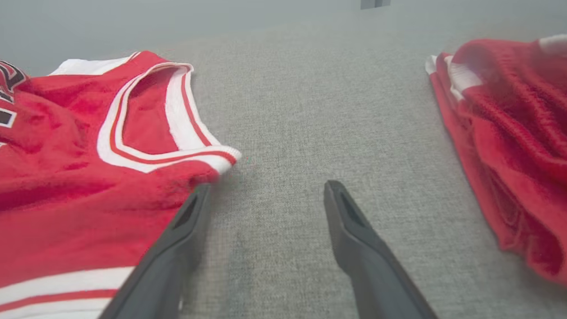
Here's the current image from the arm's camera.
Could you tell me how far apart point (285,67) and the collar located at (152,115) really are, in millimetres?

111mm

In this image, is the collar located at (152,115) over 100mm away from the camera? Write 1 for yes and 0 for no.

1

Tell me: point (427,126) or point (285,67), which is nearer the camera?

Point (427,126)

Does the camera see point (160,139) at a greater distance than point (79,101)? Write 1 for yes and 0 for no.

0

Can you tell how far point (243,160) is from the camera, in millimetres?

156mm

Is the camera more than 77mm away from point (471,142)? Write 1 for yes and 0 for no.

1

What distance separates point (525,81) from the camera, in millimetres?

141mm

